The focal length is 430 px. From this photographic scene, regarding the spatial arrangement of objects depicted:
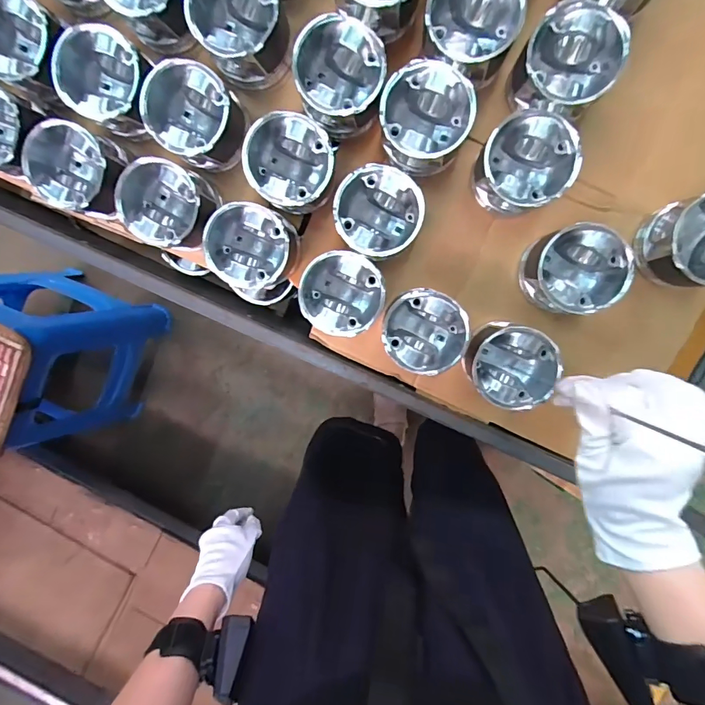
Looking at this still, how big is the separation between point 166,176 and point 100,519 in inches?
36.63

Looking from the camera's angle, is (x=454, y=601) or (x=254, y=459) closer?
(x=454, y=601)

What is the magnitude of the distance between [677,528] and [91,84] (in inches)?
26.99

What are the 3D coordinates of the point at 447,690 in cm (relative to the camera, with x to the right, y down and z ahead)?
(7.3, 25.9, 32.6)

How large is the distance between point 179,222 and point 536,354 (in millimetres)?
445

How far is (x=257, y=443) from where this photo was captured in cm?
132.0

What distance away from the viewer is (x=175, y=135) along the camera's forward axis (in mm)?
453

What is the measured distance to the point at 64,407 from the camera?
1.250m

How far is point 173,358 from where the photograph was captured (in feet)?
4.059

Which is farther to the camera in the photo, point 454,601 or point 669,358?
point 669,358

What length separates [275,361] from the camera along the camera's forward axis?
1.208 metres

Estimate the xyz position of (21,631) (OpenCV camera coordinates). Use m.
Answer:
(-0.770, 0.651, 0.991)

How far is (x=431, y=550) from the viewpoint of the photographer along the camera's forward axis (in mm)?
509

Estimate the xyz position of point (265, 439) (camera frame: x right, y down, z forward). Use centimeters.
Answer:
(-26.8, 26.8, 131.6)

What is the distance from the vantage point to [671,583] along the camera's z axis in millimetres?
291

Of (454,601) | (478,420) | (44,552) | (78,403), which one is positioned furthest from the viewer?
(78,403)

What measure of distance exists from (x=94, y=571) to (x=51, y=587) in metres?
0.091

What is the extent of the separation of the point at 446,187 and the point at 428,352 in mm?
202

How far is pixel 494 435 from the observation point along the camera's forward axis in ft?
1.819

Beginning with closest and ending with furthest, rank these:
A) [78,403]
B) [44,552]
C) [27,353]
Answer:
1. [27,353]
2. [44,552]
3. [78,403]

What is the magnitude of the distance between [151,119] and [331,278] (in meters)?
0.254

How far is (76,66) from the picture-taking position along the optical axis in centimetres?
45.5

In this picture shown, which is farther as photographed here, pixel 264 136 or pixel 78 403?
pixel 78 403
